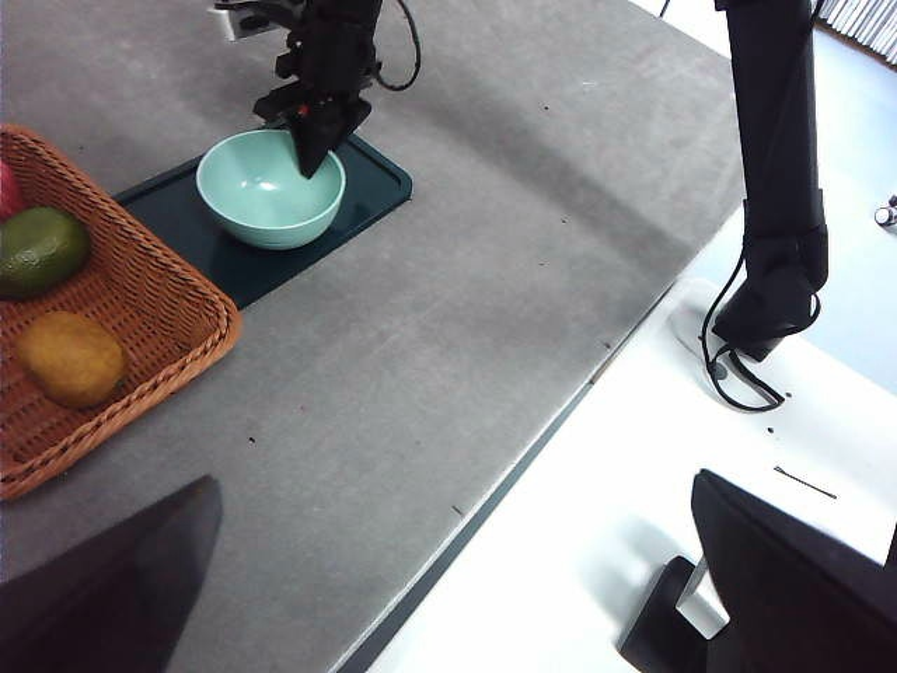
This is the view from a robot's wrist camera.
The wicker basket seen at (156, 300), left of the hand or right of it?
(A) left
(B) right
(A) left

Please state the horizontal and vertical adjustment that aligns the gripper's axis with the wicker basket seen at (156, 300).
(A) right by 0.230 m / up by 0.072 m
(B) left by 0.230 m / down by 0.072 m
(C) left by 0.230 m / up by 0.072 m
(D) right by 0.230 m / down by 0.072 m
(B) left by 0.230 m / down by 0.072 m

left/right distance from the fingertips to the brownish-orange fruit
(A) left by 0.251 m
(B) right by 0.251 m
(A) left by 0.251 m

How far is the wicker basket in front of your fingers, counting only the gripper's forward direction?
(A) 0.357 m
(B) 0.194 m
(A) 0.357 m

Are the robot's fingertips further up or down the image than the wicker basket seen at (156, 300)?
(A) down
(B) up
(A) down

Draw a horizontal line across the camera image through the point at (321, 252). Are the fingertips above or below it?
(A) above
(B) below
(B) below

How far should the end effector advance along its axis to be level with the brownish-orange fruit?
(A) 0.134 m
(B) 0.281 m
(B) 0.281 m

